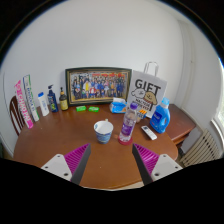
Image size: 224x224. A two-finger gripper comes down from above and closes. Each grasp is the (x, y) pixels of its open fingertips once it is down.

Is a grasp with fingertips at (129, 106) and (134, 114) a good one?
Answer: Yes

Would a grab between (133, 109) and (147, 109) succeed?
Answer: No

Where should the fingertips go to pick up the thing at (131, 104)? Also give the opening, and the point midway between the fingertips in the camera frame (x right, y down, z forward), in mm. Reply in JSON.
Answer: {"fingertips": [[125, 109], [139, 111]], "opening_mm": 62, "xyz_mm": [87, -5, 377]}

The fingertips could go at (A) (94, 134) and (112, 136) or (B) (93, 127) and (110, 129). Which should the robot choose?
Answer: A

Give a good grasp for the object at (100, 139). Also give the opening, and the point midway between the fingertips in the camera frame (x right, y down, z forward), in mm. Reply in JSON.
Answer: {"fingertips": [[94, 135], [112, 136]], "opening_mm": 90, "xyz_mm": [-43, 117, 406]}

